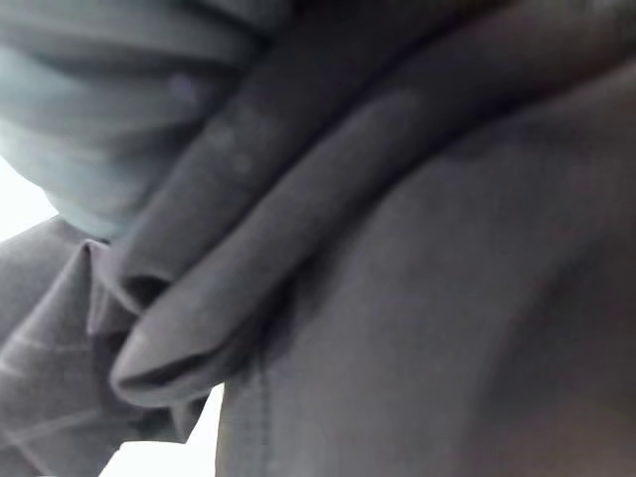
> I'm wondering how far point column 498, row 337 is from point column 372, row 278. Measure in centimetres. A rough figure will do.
approximately 3 cm
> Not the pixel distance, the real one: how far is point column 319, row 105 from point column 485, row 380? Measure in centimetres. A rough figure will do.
approximately 7 cm
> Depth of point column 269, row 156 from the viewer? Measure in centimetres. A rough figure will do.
approximately 8 cm
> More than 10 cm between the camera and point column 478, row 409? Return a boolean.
false
